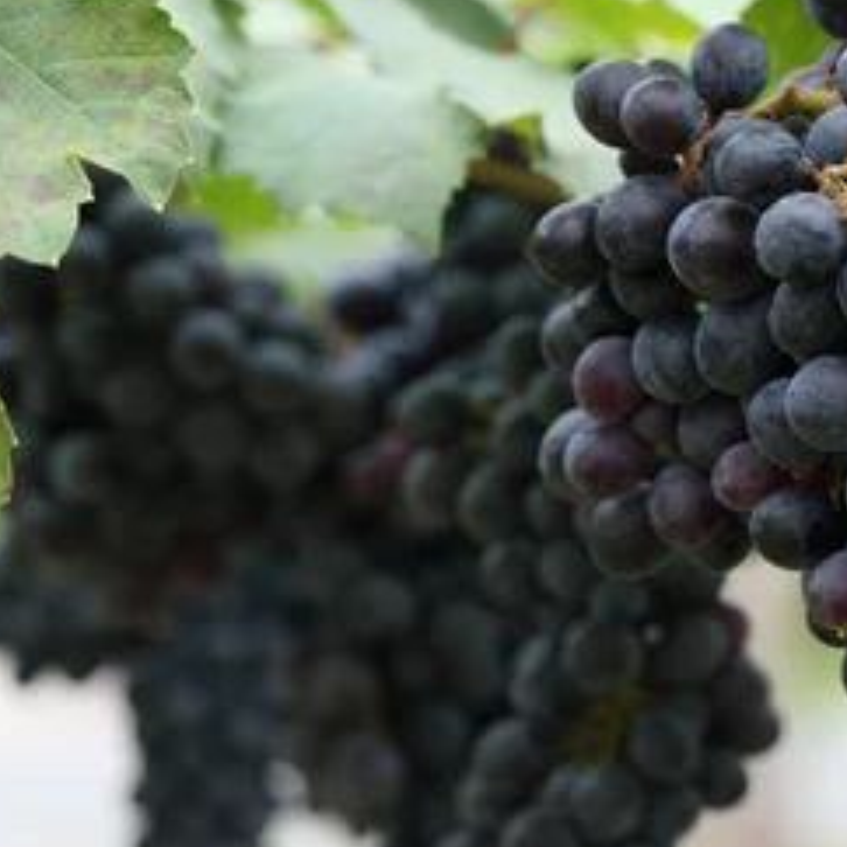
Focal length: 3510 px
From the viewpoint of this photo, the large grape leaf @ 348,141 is 804 mm away.
